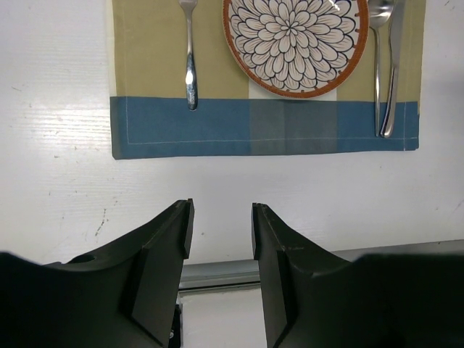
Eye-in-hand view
**Question:** How far is the patterned plate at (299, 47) from where the picture was taken? Reply in plain English.
**Answer:** Along the camera's viewing axis, the patterned plate is 40.5 cm out.

**Question:** Tell me whether the patterned plate is left or right of the end effector. Reply in plain English.
**Answer:** With the gripper as reference, the patterned plate sits to the right.

**Question:** what depth is the fork at
Reply in plain English.
**Answer:** The fork is at a depth of 38.6 cm.

**Question:** How far forward, along the gripper's axis, is the placemat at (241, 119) from the tips of the jaws? Reply in plain English.
**Answer:** The gripper's remaining advance to be level with the placemat is 23.7 cm.

**Question:** Which way is the placemat from the fingertips, left or right, and how far? Reply in plain English.
**Answer:** Measured left/right from the fingertips, the placemat sits 1.7 cm to the right.

**Question:** To grab the fork, do I steer left or right? Reply in plain English.
**Answer:** In the photo, the fork is found to the left of the gripper.

